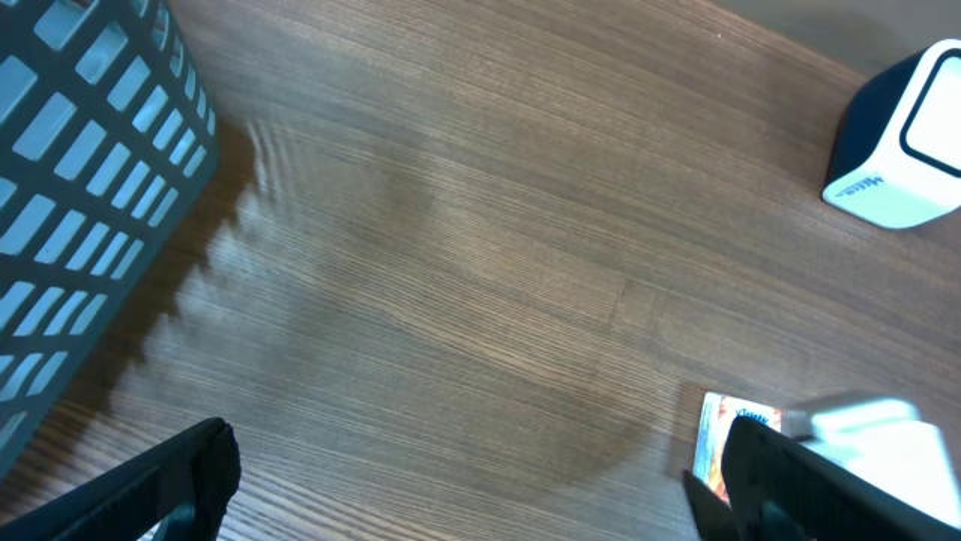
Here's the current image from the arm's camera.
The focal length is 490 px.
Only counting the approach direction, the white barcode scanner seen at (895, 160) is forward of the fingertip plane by 30.1 cm.
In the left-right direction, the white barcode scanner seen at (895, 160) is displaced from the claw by 31.9 cm right.
